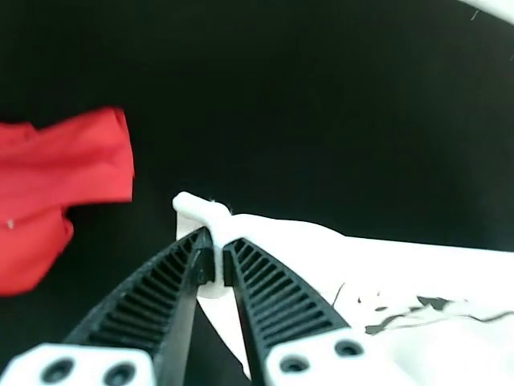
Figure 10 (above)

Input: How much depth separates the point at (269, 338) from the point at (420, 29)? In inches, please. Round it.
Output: 10 inches
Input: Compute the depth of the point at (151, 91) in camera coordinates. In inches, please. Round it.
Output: 11 inches
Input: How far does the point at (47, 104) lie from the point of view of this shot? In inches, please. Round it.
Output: 11 inches
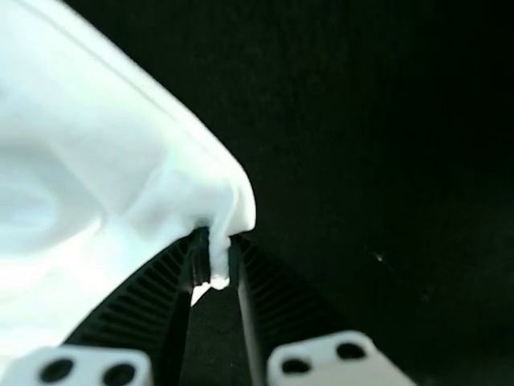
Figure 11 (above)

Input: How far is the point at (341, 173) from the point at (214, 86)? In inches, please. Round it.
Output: 2 inches
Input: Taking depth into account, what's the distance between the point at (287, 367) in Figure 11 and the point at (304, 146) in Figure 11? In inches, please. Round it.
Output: 3 inches
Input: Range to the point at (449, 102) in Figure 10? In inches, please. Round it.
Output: 13 inches
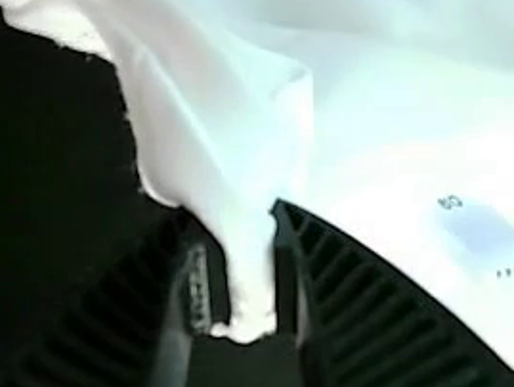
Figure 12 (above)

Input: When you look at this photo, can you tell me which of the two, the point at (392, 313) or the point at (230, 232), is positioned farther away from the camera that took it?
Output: the point at (230, 232)
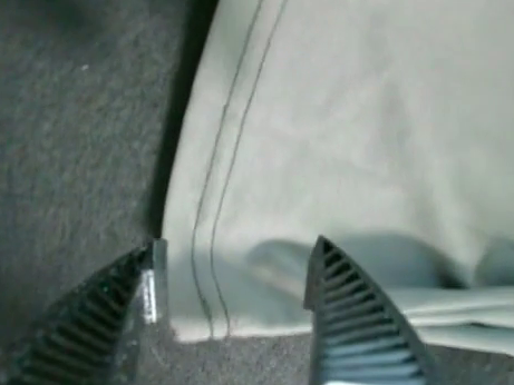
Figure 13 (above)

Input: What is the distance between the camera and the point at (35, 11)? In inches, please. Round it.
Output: 7 inches
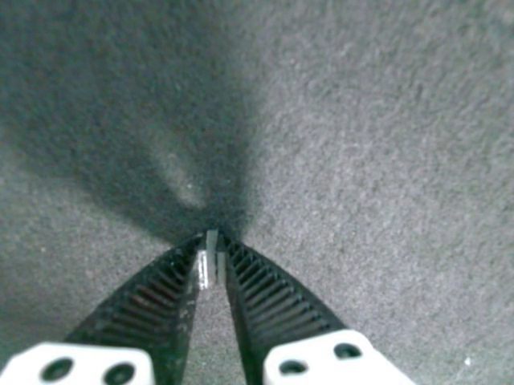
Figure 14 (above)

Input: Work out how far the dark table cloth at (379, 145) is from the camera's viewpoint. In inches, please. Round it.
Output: 5 inches
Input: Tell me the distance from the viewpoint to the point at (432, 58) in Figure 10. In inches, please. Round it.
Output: 13 inches
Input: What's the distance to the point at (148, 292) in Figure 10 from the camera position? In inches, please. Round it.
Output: 4 inches
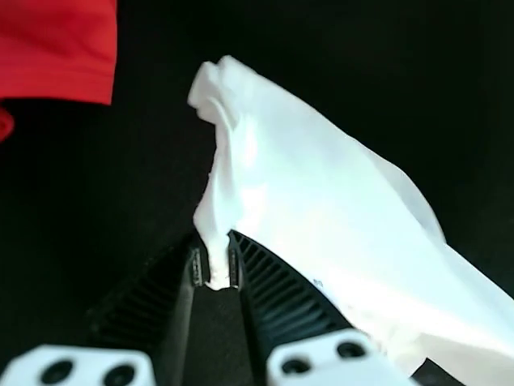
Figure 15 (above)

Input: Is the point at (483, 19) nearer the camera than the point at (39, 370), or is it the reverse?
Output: the point at (39, 370)
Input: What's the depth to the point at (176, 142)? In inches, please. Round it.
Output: 11 inches
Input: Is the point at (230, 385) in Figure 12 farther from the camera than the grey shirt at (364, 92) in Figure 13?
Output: yes
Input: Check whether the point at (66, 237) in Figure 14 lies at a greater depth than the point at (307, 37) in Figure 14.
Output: yes
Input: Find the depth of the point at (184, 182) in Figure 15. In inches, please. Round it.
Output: 11 inches
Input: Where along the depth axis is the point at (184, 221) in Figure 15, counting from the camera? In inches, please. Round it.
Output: 11 inches
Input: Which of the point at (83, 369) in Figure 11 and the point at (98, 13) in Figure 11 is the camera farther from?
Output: the point at (98, 13) in Figure 11
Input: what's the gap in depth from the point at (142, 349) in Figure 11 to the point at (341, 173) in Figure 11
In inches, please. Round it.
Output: 2 inches
